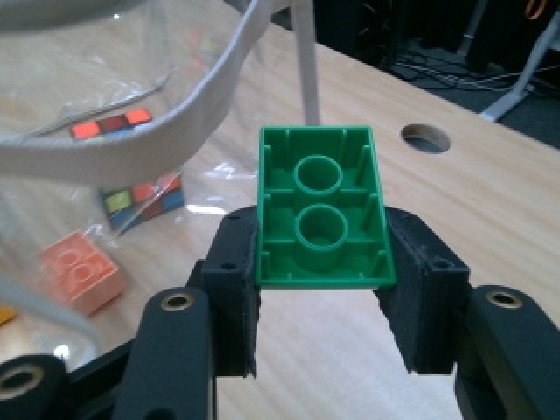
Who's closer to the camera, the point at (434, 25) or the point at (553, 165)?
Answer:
the point at (553, 165)
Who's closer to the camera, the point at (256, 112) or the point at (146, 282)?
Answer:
the point at (146, 282)
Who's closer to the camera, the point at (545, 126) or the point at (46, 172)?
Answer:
the point at (46, 172)
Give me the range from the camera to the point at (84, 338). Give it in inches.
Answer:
8.7 inches
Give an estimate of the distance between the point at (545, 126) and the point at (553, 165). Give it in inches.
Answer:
59.2 inches
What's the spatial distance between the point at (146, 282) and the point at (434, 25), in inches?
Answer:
86.2 inches
